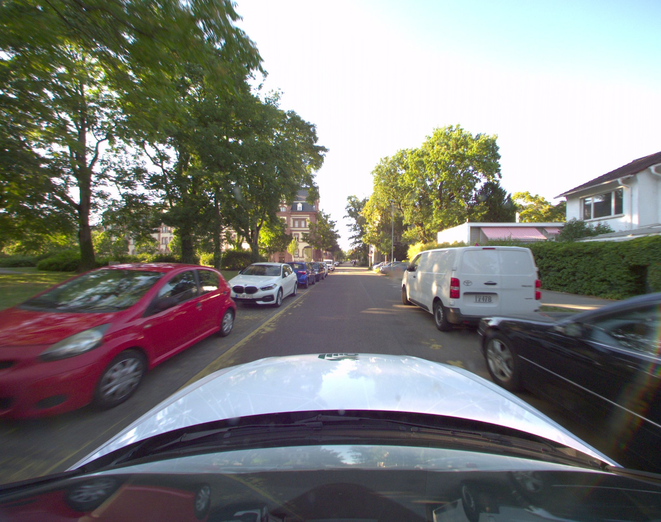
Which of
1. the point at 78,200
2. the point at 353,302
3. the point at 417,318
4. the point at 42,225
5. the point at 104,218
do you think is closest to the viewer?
the point at 417,318

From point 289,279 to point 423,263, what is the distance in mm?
5086

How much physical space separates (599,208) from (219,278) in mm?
23150

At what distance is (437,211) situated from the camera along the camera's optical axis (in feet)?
127

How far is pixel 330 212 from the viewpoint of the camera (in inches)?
1403

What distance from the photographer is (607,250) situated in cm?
972

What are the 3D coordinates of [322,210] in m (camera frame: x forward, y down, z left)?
(35.11, -6.87, 1.76)

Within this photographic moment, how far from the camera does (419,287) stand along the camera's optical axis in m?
6.97

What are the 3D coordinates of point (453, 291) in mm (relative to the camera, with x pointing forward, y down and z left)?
(5099, 645, -2432)

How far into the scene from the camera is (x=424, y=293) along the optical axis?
6.51 metres

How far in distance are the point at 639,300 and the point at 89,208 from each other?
30122mm

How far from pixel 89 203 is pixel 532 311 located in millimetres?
29647

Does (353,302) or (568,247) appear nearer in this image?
(353,302)

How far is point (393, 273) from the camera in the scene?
26.0 m

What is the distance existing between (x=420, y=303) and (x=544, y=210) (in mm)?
61832

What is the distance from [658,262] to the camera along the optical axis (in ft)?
26.5

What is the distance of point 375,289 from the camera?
43.2 ft

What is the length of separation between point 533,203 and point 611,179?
52.0 m

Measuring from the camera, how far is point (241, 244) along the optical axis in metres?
59.3

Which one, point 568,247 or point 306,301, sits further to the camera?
point 568,247

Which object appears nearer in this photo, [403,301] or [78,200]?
[403,301]

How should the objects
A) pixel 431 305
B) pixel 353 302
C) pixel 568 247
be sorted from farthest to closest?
pixel 568 247 > pixel 353 302 > pixel 431 305

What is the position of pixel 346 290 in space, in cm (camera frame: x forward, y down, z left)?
(1304, 160, -62)
